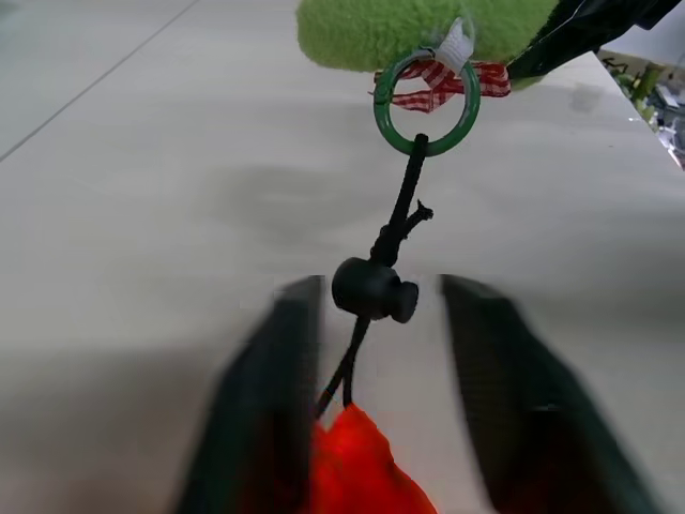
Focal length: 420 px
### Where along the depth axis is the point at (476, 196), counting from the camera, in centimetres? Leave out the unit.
23.0

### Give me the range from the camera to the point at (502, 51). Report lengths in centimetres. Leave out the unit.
10.3

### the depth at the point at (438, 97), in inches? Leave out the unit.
4.7

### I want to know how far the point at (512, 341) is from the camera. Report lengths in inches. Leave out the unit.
3.0

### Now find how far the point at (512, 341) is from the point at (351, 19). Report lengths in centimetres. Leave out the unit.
8.2

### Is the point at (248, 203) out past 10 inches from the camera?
No

